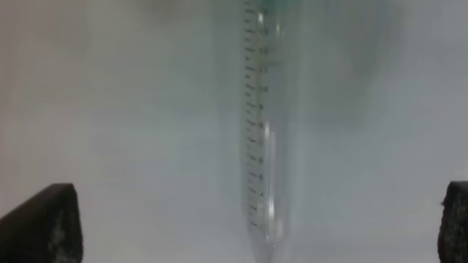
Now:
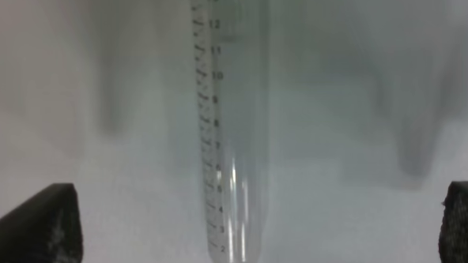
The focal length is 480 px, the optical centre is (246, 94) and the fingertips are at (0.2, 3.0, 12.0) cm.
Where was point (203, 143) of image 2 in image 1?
[249, 141]
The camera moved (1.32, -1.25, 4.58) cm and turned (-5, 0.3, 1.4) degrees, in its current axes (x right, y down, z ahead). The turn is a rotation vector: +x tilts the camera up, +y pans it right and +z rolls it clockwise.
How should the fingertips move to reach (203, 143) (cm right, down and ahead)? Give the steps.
Match in image 1: (249, 141)
Lens distortion: small
Without the rotation = (249, 141) rotated by (5, -0.3, -1.4) degrees = (247, 99)
Parallax in x = 247 - 203 = 44 px
Pixels from centre = 247 - 246 = 1 px
Depth = (focal length × move right - pixels from centre × move ahead) / parallax = (480 × 1.32 - 1 × 4.58) / 44 = (633.6 - 4.58) / 44 = 629.02 / 44 = 14.3 cm
Right of the camera = (x - centre x) × depth / focal length = (203 - 246) × 14.3 / 480 = -1.3 cm
Down from the camera = (y - centre y) × depth / focal length = (143 - 94) × 14.3 / 480 = 1.5 cm
Offset = (right, down, depth) - fingertips = (-1.3, 1.5, 14.3) - (0.2, 3.0, 12.0) = (-1.5, -1.5, 2.3) cm
Between the fingers? no
